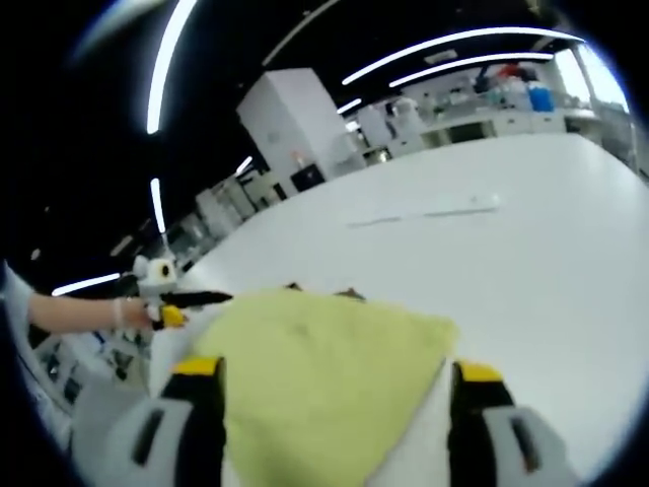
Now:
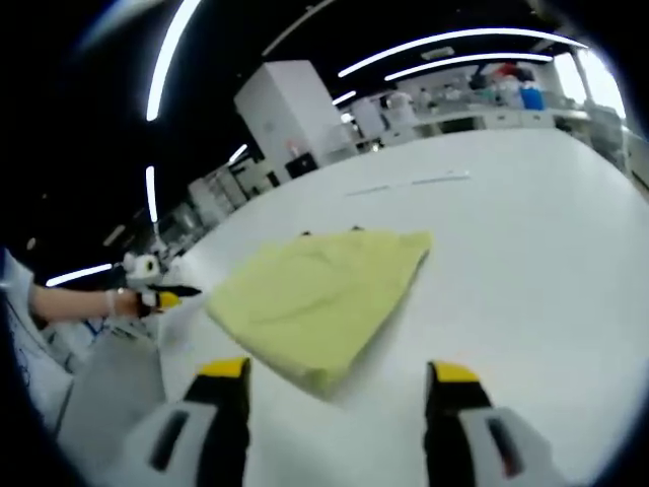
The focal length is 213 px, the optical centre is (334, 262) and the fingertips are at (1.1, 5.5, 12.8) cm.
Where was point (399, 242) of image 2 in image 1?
[411, 329]
